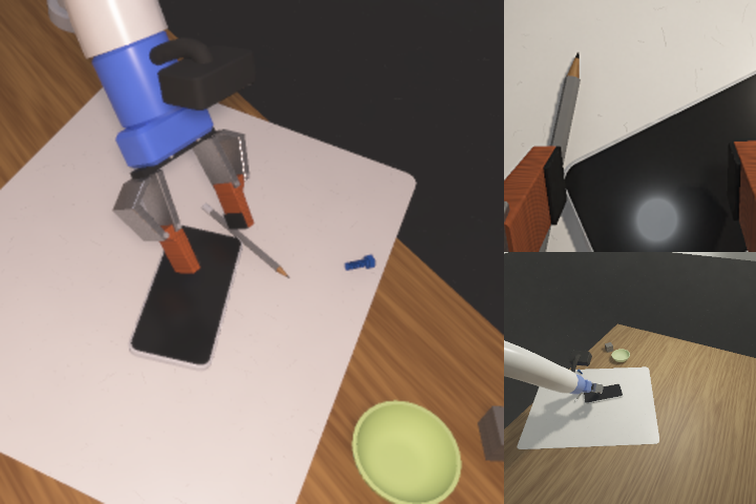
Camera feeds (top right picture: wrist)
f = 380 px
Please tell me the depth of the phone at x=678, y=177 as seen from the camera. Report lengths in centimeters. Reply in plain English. From where the picture was taken, the phone at x=678, y=177 is about 16.9 centimeters away.
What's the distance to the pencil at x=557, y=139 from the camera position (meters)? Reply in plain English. The z-distance from the camera to the pencil at x=557, y=139 is 0.176 meters.
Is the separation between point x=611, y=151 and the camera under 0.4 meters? yep
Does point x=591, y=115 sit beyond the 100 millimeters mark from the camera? yep
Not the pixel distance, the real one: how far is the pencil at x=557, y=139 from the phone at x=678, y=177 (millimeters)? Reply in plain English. The direct distance between the pencil at x=557, y=139 and the phone at x=678, y=177 works out to 56 millimeters.
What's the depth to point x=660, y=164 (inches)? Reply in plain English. From the viewpoint of this photo, point x=660, y=164 is 6.7 inches away.
